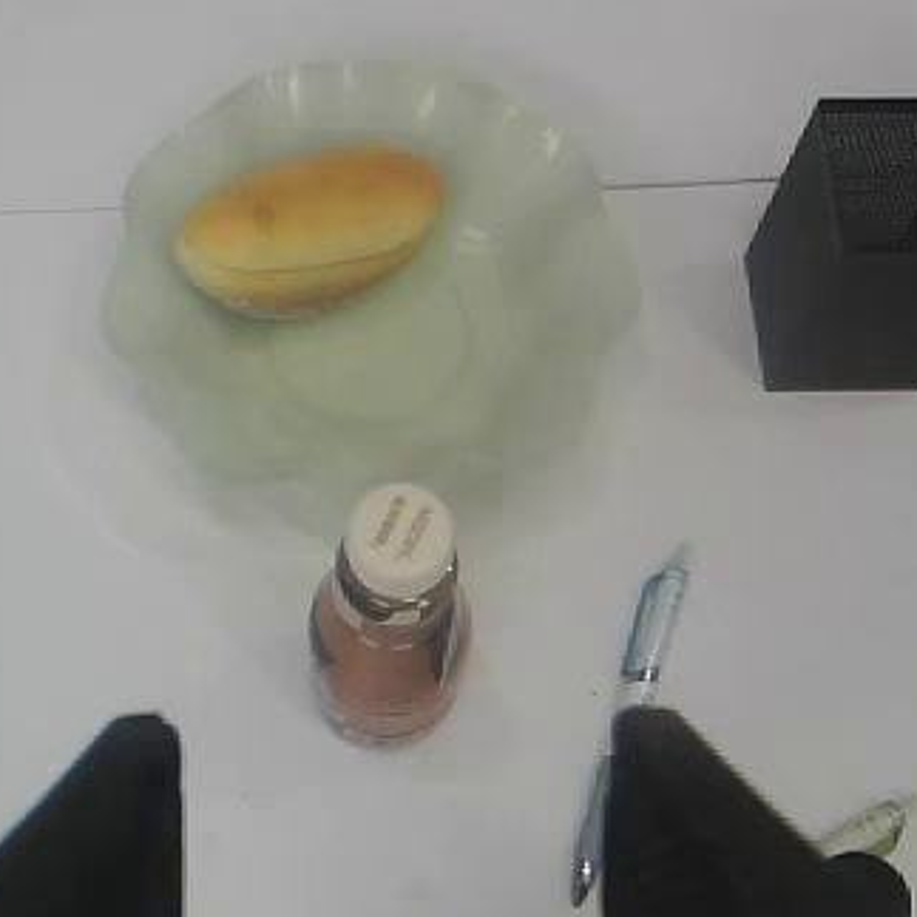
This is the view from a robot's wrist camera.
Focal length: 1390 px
Query: if the hand moves 30 inches straight ahead, does it still fall short of the black pen holder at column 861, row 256
Result: No
Query: side-to-side offset of the black pen holder from fingertips
I need it in inches. No need to be exact.
Result: Right 7 inches
